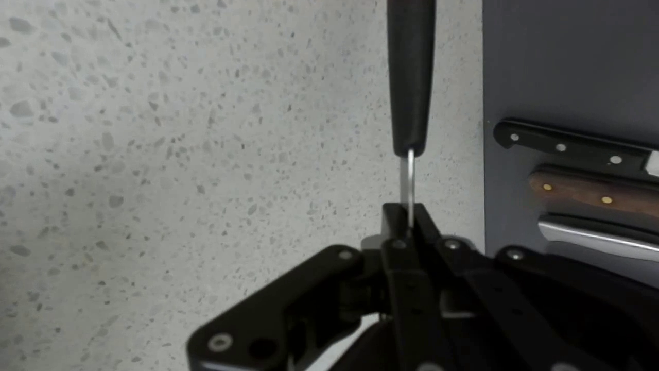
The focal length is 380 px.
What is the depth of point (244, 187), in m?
0.17
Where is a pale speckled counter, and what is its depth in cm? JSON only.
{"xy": [154, 206], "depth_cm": 14.0}
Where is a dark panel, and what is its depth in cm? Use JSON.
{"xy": [567, 62], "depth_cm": 28.0}
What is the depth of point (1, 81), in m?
0.10
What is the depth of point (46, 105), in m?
0.11
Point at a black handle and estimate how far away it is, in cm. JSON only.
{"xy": [410, 77], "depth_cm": 13.7}
